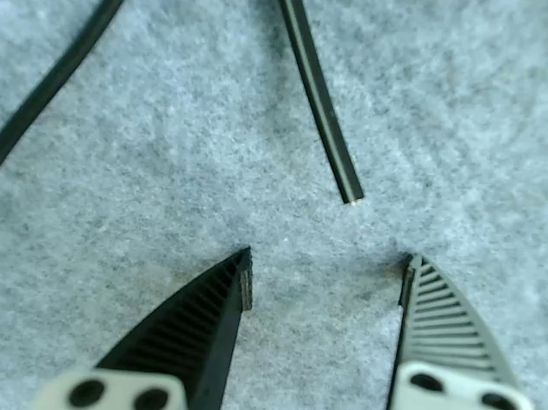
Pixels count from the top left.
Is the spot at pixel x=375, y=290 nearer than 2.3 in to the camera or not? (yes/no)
No.
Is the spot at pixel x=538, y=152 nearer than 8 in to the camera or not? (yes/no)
Yes.
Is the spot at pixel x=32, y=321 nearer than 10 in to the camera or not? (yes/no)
Yes.
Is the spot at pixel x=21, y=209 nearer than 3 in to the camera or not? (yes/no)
No.
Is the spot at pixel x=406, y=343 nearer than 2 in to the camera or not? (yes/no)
No.
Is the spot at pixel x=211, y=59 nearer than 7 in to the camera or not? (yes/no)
Yes.
